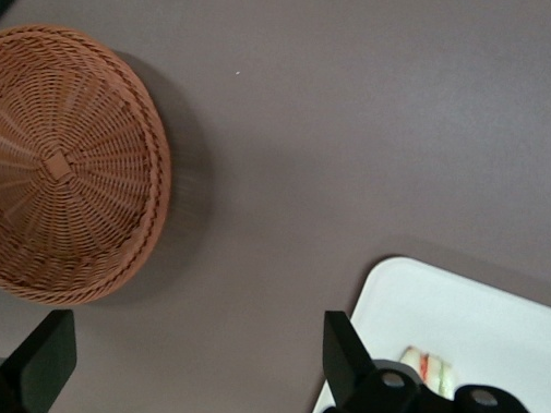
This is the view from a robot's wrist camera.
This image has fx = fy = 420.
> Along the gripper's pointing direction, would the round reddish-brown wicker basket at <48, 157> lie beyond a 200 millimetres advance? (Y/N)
Y
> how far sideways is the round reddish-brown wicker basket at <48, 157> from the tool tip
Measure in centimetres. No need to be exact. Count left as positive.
+20
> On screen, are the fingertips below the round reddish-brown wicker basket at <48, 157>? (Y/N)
Y
